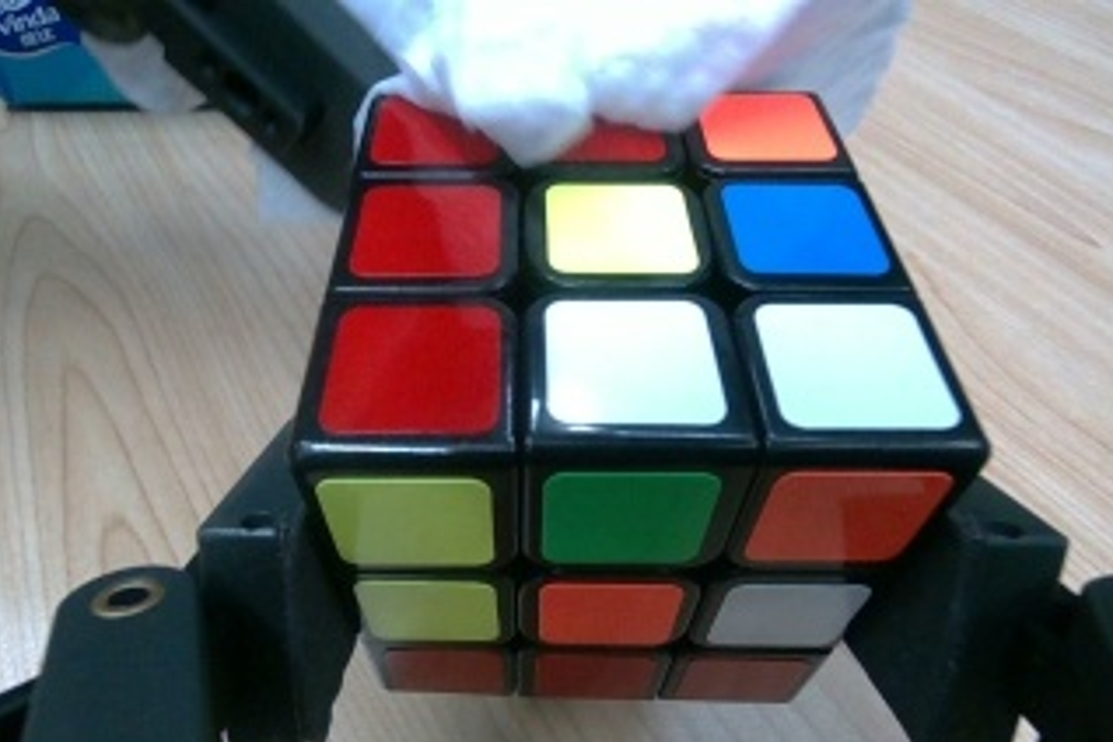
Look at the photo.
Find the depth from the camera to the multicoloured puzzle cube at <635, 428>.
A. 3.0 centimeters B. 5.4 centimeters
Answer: B
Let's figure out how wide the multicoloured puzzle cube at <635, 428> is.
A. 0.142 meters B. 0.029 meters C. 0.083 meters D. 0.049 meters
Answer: D
